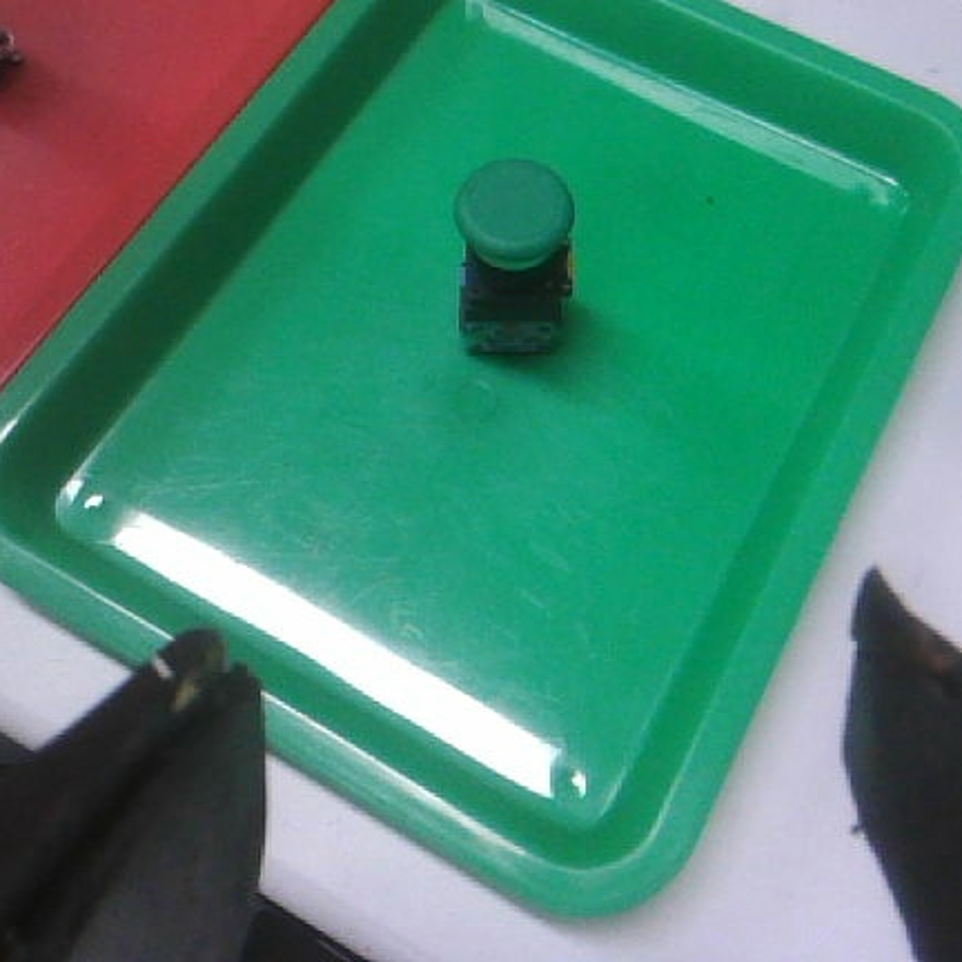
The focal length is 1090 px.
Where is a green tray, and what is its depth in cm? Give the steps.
Location: (511, 582)
Edge pixels: (159, 212), (828, 546)
Size in pixels = √((828 - 159)² + (546 - 212)²) = 748 px
True size ≈ 25.7 cm
Distance from the camera = focal length × true size / size in pixels = 1090 × 25.7 / 748 = 37.5 cm
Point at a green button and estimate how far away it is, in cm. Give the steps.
Location: (515, 203)
Edge pixels: (474, 173), (553, 251)
Size in pixels = √((553 - 474)² + (251 - 173)²) = 111 px
True size ≈ 3.6 cm
Distance from the camera = focal length × true size / size in pixels = 1090 × 3.6 / 111 = 35.4 cm
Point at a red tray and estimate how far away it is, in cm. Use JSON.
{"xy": [154, 5], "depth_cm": 46.5}
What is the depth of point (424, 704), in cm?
34.6
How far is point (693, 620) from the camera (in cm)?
36.2
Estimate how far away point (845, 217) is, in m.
0.435
